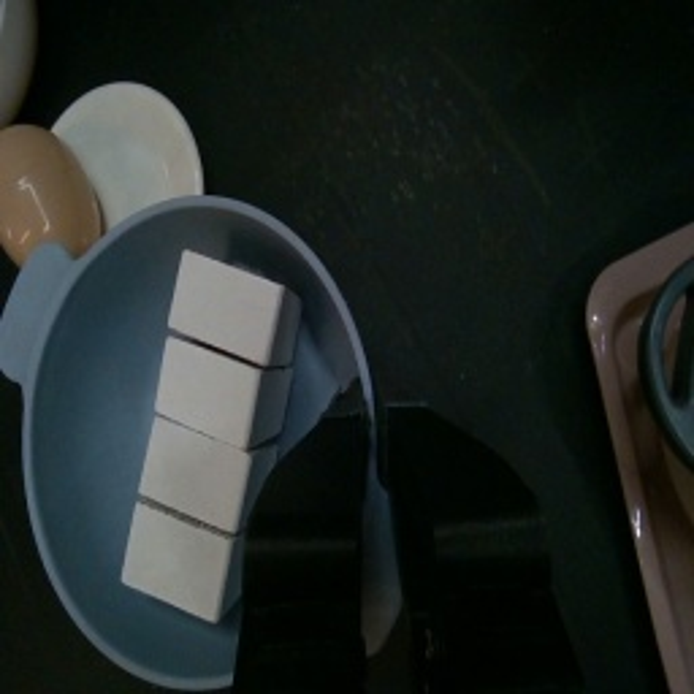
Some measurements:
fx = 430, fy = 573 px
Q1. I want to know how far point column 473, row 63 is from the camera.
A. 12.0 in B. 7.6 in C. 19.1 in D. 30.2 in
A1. B.

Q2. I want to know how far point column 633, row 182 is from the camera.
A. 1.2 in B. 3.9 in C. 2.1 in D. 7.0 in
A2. D.

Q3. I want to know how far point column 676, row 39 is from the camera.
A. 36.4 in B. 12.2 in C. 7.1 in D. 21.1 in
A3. C.

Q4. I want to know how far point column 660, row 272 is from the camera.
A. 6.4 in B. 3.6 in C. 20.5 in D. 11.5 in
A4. A.

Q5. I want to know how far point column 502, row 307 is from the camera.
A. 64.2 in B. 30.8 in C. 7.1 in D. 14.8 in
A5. C.

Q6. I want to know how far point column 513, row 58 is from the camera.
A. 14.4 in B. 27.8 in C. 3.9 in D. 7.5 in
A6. D.

